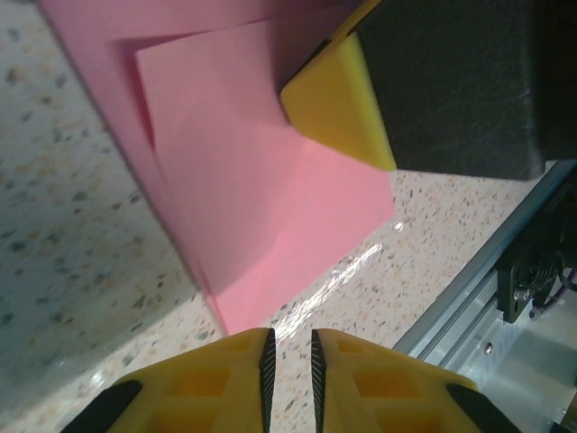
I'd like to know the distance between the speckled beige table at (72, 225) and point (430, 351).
roughly 21.9 centimetres
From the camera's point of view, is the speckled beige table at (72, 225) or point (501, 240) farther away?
point (501, 240)
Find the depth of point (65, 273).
roughly 8.5 centimetres
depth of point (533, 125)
roughly 7.4 centimetres
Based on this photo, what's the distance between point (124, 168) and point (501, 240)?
roughly 26.3 centimetres
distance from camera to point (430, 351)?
roughly 22.5 centimetres
